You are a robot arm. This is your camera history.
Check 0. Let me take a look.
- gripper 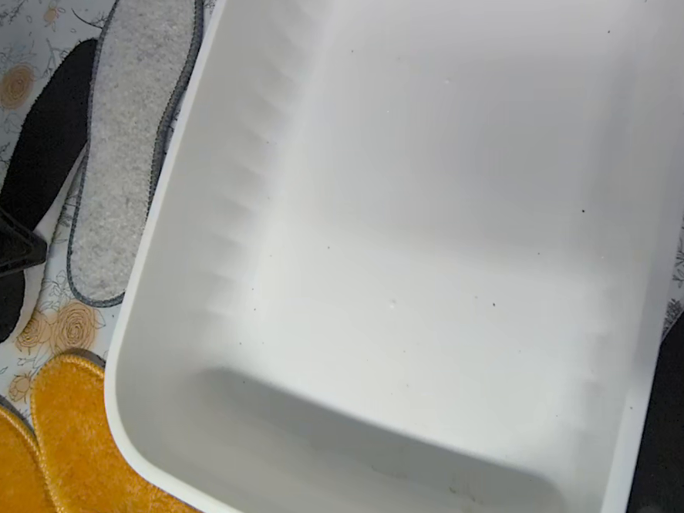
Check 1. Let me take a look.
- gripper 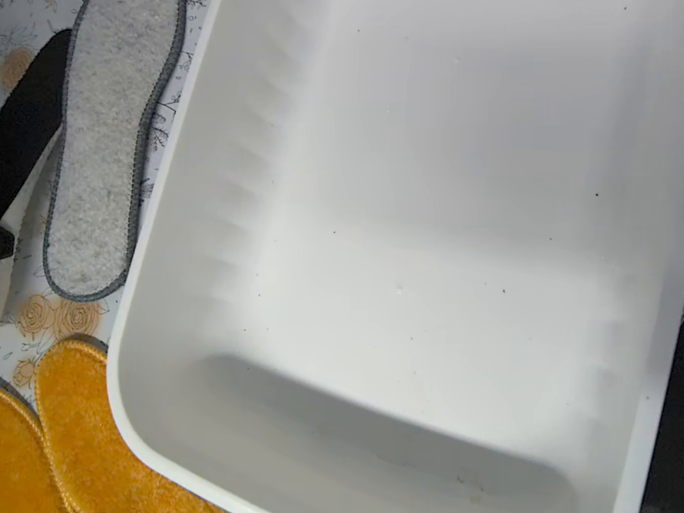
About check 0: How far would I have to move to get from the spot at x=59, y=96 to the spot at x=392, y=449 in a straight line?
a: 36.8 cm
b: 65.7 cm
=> a
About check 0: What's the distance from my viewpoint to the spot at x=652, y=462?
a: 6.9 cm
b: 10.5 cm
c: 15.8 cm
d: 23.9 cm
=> d
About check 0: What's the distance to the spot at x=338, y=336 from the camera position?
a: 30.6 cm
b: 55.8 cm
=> a
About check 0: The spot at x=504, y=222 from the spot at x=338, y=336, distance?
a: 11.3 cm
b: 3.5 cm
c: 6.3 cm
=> a
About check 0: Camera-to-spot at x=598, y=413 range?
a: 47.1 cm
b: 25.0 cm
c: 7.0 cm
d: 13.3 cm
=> b
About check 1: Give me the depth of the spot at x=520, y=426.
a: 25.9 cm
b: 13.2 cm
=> a
